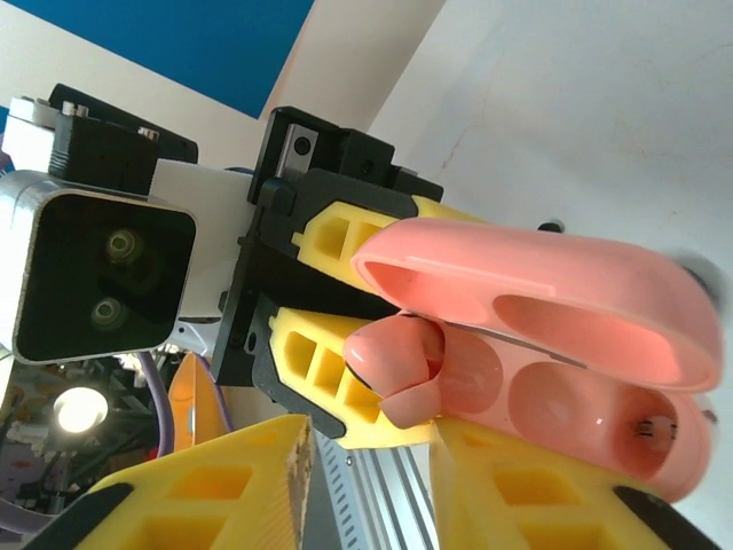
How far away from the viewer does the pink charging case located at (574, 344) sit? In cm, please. 6.8 cm
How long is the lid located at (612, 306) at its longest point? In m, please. 0.051 m
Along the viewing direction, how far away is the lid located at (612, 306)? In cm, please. 5.3 cm
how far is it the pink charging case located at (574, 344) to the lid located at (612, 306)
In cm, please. 1.7 cm
